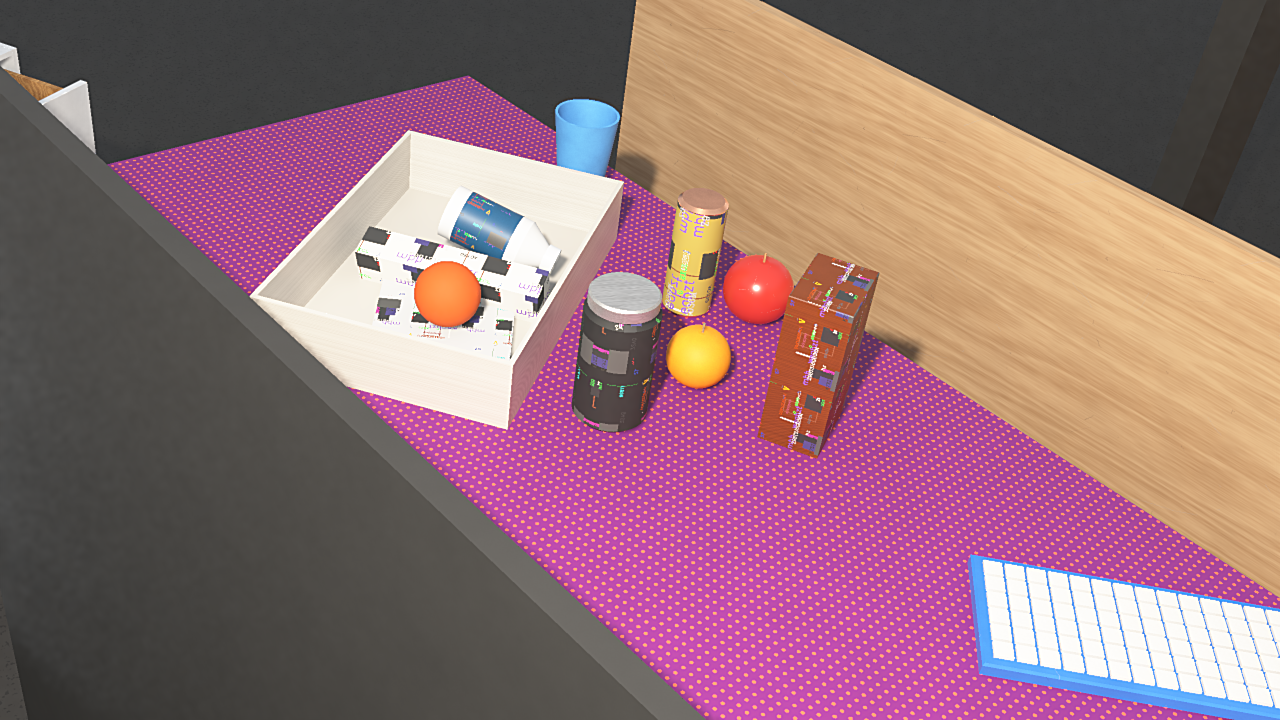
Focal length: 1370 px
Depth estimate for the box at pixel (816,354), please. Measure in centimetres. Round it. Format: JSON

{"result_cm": 124}

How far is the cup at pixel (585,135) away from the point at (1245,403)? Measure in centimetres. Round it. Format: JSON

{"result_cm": 81}

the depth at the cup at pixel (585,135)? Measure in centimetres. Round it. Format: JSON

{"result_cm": 159}

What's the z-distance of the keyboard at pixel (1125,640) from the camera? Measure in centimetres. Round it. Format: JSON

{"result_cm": 114}

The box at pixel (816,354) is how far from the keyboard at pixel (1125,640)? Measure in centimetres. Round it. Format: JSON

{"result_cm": 36}

